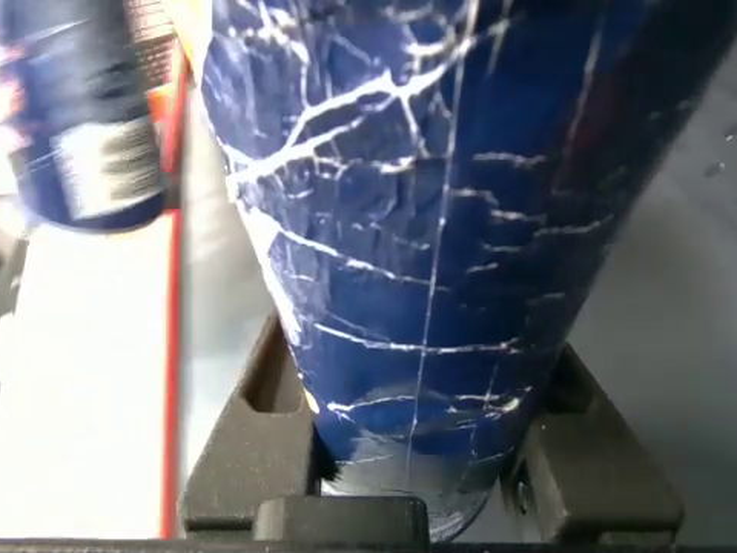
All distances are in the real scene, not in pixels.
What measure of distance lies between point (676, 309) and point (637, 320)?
23 millimetres

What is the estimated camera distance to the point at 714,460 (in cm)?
20.5

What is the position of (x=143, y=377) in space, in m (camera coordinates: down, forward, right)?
(0.049, 0.244, -0.110)

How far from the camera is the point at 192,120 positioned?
0.383 m

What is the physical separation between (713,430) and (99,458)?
26.9 centimetres

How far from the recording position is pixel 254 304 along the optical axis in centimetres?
26.4

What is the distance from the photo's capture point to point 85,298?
28.2 cm

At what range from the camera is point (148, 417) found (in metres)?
0.229

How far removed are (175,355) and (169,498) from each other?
0.224ft

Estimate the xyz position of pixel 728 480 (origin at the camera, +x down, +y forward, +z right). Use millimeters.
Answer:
(82, 200, 145)

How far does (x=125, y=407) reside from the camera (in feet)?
0.773

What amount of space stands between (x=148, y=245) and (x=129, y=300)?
0.136 ft

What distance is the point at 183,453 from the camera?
8.46 inches

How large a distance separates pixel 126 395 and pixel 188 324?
4.4 centimetres

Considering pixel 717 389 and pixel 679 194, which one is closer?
pixel 717 389

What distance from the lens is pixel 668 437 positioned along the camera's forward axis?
0.701 feet

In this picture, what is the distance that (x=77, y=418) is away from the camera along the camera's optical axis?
0.236 metres

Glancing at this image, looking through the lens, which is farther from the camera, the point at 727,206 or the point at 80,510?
the point at 727,206

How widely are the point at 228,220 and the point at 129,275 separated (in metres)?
0.065

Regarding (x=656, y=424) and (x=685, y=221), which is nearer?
(x=656, y=424)

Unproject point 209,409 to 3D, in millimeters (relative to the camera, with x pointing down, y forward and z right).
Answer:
(60, 227, -72)
